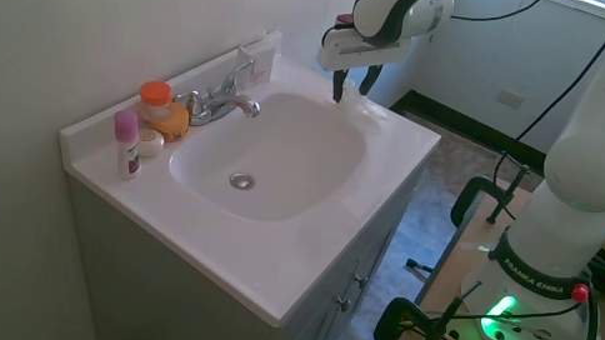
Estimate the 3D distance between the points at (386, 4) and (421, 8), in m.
0.072
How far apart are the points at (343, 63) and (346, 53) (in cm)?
2.3
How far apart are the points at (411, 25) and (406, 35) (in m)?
0.020
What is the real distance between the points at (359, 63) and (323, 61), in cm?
8.4
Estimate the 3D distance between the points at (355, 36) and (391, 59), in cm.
12.3
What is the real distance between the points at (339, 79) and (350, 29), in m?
0.114
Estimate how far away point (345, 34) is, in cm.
94.6
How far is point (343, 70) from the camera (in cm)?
100.9
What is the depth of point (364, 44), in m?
0.966
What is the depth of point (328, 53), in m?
0.950
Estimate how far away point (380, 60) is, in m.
1.016
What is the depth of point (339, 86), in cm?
104.1
